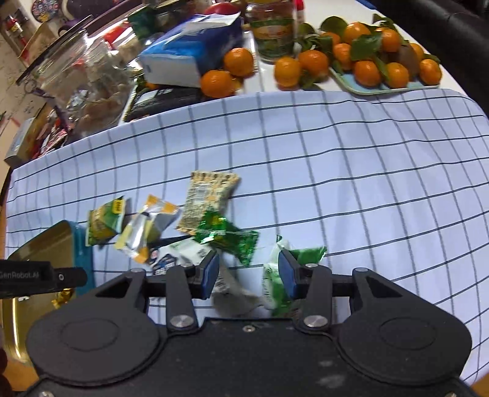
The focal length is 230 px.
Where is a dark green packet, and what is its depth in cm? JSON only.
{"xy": [216, 231], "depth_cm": 18.2}
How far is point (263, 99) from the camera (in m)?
0.249
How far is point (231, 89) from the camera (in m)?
0.268
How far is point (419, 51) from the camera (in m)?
0.223
